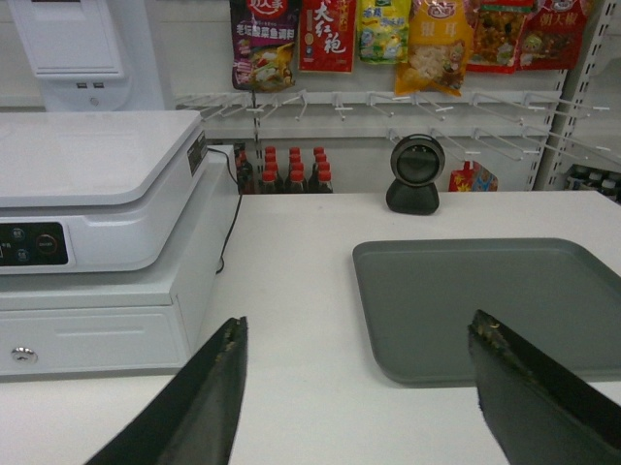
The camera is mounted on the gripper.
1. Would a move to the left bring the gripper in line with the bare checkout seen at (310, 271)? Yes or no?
Yes
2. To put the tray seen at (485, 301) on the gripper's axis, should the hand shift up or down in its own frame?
Down
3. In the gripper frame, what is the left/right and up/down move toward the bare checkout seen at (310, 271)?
Left by 1.8 cm, down by 24.4 cm
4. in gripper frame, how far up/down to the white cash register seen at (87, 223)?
Down by 7.4 cm
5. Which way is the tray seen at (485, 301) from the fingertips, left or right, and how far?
Right by 20.0 cm
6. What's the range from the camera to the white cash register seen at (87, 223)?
Around 30.8 cm
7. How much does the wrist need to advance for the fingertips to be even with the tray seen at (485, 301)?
Around 30.4 cm
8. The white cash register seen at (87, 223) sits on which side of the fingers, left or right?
Left
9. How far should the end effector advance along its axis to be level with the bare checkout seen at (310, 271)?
Around 37.4 cm
